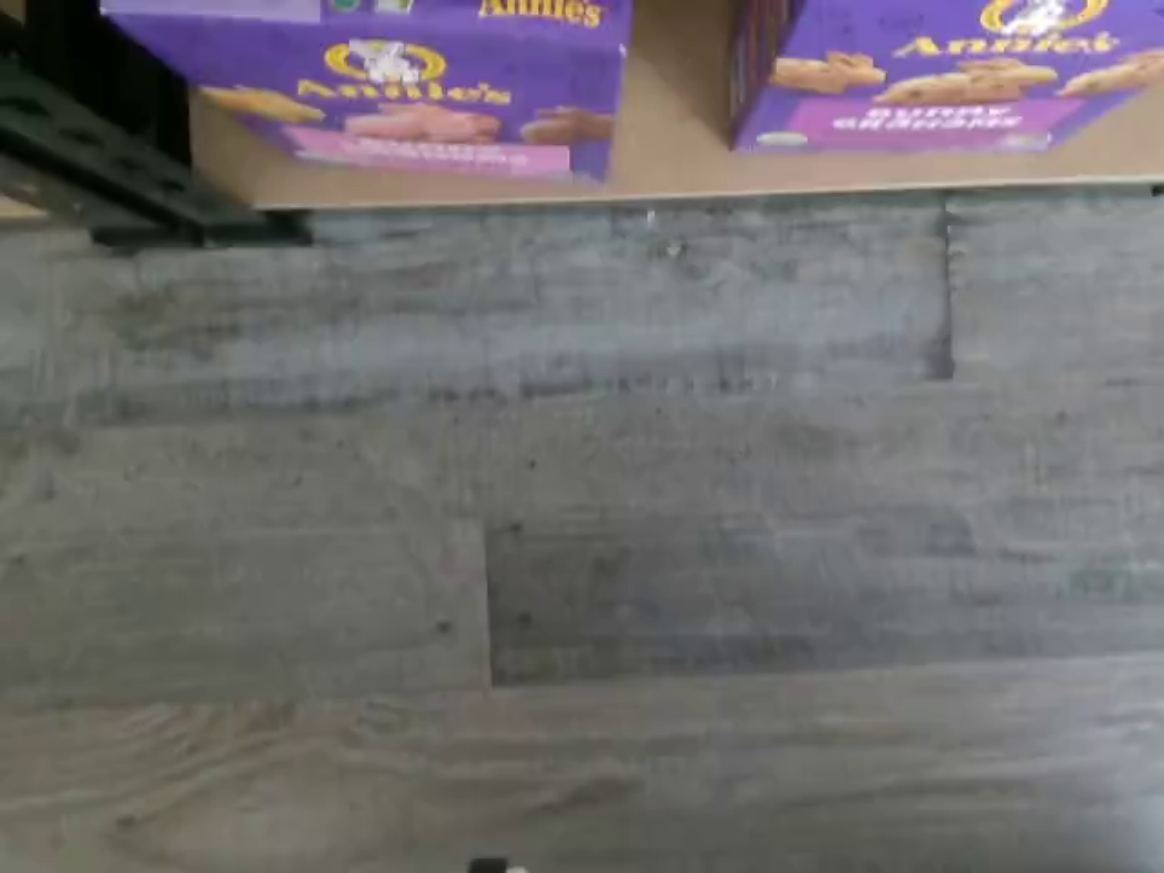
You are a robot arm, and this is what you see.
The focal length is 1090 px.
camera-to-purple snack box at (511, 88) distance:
0.33 m
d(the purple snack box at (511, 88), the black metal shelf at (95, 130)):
0.13 m
